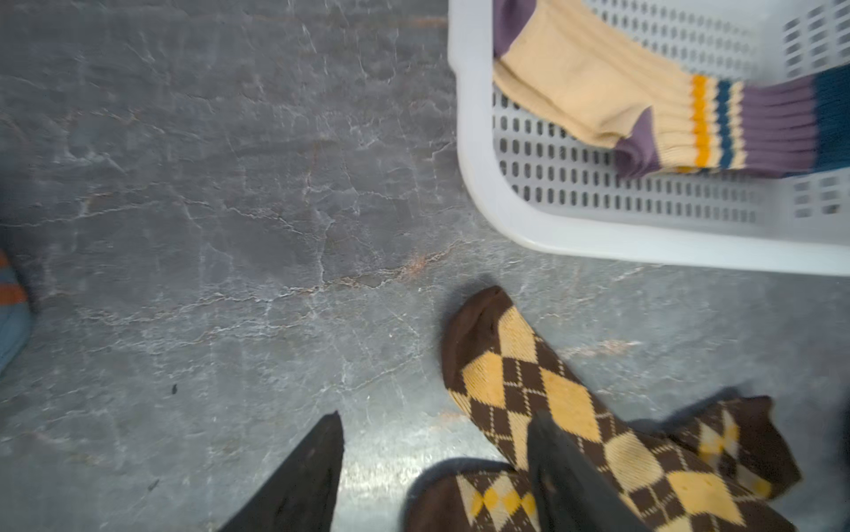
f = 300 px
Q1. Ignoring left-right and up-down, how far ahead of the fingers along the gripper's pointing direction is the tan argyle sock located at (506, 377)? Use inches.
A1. 3.5

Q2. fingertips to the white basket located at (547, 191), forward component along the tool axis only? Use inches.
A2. 6.4

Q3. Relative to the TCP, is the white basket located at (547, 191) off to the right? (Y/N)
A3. Y.

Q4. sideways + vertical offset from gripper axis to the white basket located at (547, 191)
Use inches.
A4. 3.6 to the right / 1.2 up

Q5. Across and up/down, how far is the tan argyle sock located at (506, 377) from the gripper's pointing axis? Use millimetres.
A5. 54 to the right / 72 down

